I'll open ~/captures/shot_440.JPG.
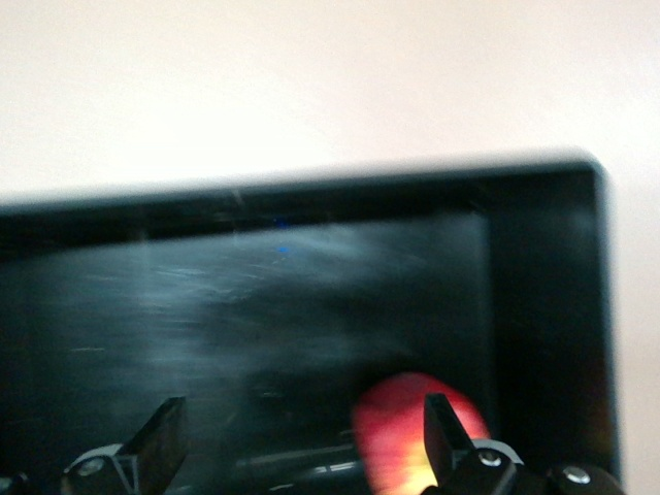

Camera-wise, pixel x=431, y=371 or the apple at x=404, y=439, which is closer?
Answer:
apple at x=404, y=439
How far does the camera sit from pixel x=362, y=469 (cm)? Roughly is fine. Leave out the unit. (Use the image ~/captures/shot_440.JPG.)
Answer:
27
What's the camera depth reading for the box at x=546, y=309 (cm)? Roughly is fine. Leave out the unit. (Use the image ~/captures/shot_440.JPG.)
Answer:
21
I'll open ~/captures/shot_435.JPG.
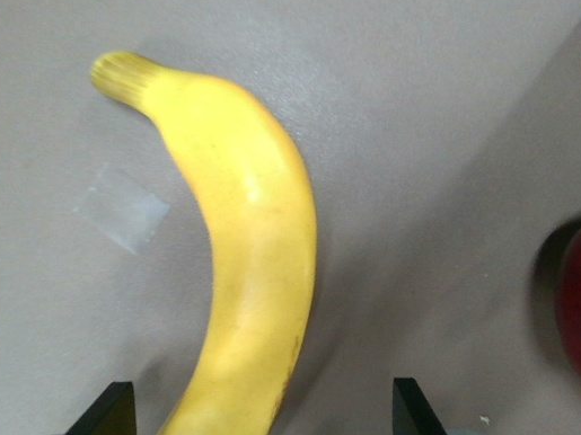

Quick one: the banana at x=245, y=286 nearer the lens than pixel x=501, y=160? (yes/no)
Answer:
yes
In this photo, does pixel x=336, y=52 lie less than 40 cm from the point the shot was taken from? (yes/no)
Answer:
yes
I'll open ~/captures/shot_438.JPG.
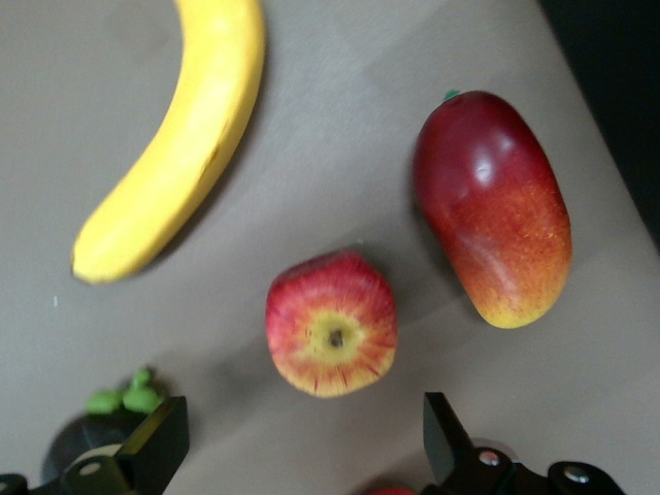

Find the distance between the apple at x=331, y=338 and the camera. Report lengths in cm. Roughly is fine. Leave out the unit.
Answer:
18
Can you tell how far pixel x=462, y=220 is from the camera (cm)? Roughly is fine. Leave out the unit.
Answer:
18
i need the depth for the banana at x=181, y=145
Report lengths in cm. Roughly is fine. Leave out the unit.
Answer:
19
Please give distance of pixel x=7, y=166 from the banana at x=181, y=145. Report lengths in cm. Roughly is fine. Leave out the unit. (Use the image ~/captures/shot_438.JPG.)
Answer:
11
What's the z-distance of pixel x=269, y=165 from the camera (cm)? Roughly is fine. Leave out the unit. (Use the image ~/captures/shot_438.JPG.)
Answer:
22
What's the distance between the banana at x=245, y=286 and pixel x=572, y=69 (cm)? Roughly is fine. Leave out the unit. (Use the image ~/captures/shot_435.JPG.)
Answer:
15
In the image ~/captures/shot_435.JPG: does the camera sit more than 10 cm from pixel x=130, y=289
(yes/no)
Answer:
yes
